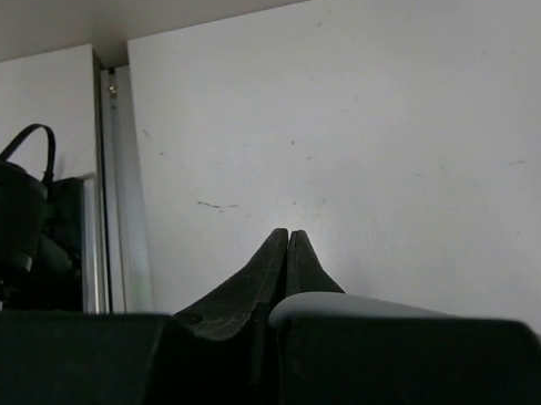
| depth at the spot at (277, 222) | 0.42 meters |
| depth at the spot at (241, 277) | 0.10 meters |
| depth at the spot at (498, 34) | 0.50 meters |
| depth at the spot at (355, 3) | 0.55 meters |
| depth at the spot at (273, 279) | 0.10 meters |
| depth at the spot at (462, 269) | 0.38 meters |
